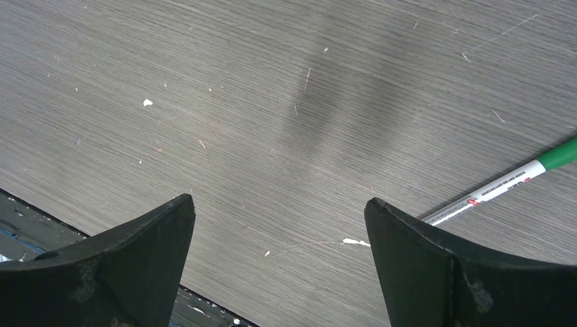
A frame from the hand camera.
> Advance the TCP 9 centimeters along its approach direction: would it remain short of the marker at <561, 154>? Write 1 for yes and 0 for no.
0
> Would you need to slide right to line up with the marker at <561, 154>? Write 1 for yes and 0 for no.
1
